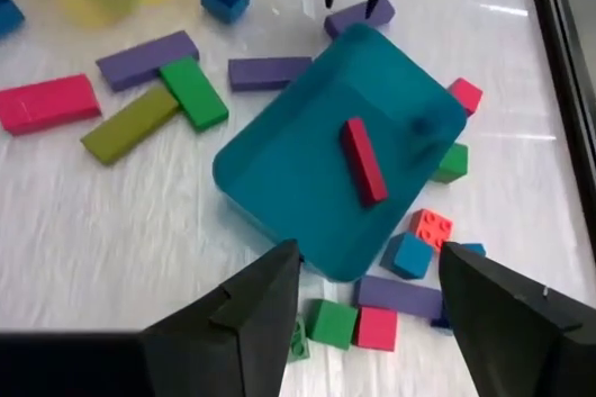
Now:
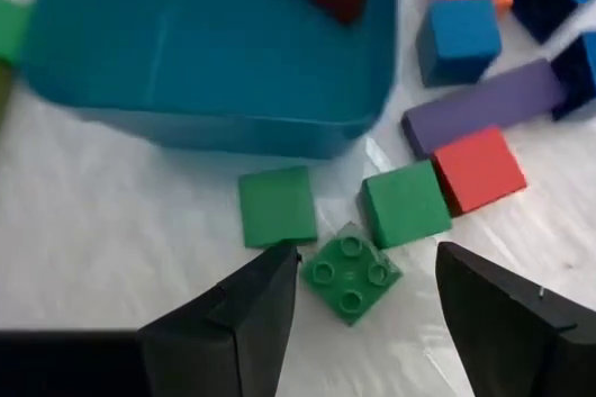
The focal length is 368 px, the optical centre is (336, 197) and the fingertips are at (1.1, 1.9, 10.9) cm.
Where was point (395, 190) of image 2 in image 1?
[333, 315]
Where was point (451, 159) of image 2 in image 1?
[368, 316]
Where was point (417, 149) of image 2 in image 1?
[356, 298]
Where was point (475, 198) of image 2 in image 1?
[366, 342]
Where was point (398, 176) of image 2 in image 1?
[339, 309]
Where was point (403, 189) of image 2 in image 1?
[337, 317]
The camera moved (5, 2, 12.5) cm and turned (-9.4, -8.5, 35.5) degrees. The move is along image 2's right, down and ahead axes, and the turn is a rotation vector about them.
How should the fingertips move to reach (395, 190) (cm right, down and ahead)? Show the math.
Match in image 1: (333, 315)
Lens distortion: small
Without the rotation = (333, 315) rotated by (9.4, 8.5, -35.5) degrees = (434, 221)
Parallax in x = 434 - 395 = 39 px
Pixels from centre = 434 - 336 = 98 px
Depth = (focal length × move right - pixels from centre × move ahead) / parallax = (368 × 5 - 98 × 12.5) / 39 = (1840 - 1225) / 39 = 615 / 39 = 15.8 cm
Right of the camera = (x - centre x) × depth / focal length = (395 - 336) × 15.8 / 368 = 2.5 cm
Down from the camera = (y - centre y) × depth / focal length = (190 - 197) × 15.8 / 368 = -0.3 cm
Offset = (right, down, depth) - fingertips = (2.5, -0.3, 15.8) - (1.1, 1.9, 10.9) = (1.4, -2.2, 4.9) cm
Between the fingers? no
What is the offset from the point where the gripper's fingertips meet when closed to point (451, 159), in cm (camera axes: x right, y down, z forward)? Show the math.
Match in image 1: (368, 316)
Lens distortion: small
Without the rotation = (368, 316) rotated by (9.4, 8.5, -35.5) degrees = (465, 202)
Parallax in y = 202 - 159 = 43 px
Pixels from centre = 202 - 197 = 5 px
Depth = (focal length × move down - pixels from centre × move ahead) / parallax = (368 × 2 - 5 × 12.5) / 43 = (736 - 62.5) / 43 = 673.5 / 43 = 15.7 cm
Right of the camera = (x - centre x) × depth / focal length = (451 - 336) × 15.7 / 368 = 4.9 cm
Down from the camera = (y - centre y) × depth / focal length = (159 - 197) × 15.7 / 368 = -1.6 cm
Offset = (right, down, depth) - fingertips = (4.9, -1.6, 15.7) - (1.1, 1.9, 10.9) = (3.8, -3.5, 4.8) cm
Between the fingers? no
